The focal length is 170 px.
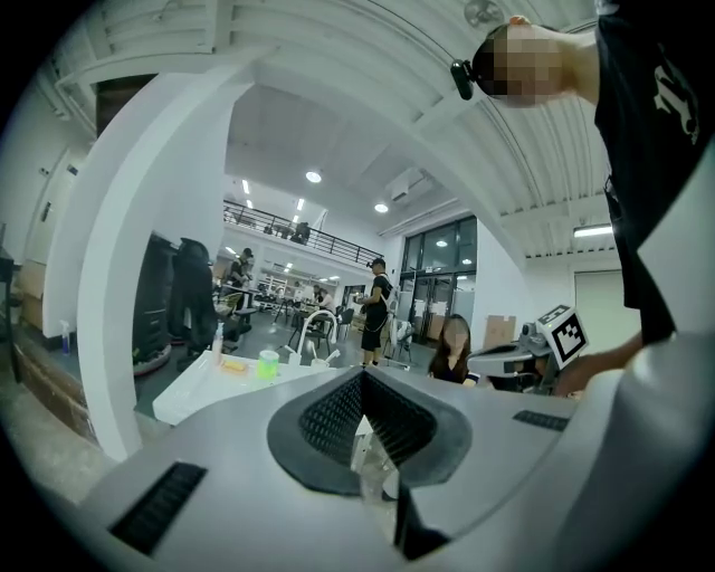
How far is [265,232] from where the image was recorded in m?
5.641

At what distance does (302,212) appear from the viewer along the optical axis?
7833 millimetres

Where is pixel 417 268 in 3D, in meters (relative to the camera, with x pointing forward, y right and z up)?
(6.519, 2.291, 0.634)

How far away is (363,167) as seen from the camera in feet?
17.272

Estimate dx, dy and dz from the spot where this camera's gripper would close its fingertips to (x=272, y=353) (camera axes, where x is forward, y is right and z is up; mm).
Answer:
(596, -420, -272)

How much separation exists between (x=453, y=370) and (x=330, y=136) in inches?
245.20

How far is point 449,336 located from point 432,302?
16.064ft

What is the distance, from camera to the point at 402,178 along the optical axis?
5.022 m

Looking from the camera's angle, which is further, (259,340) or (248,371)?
(259,340)

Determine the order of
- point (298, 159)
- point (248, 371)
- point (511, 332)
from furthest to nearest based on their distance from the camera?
point (298, 159)
point (511, 332)
point (248, 371)

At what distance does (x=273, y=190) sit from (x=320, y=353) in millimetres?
7400

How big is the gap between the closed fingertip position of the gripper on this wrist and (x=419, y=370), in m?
3.262

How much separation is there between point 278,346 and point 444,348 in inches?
95.63

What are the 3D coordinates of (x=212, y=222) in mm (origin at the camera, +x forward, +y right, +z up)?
(2690, -3011, 1265)

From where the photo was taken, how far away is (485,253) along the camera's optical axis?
3871mm

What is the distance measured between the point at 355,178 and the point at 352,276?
4036mm

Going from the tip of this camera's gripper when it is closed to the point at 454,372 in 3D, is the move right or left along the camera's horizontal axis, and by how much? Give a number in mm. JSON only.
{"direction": "right", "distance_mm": 632}

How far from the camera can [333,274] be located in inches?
284.87

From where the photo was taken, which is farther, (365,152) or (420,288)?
(420,288)

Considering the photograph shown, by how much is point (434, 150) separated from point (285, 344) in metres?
3.333

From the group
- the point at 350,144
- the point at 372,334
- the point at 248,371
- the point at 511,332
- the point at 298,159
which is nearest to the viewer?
the point at 248,371

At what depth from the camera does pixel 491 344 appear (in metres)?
3.124

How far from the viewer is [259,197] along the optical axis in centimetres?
668.0

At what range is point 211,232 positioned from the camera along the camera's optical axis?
2765mm

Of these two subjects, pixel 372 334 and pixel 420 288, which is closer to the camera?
pixel 372 334

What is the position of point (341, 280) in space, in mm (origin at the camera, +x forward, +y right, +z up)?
(7598, -847, 161)

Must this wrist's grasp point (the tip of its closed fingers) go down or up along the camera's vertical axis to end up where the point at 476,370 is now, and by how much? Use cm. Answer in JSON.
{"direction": "down", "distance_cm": 8.5}
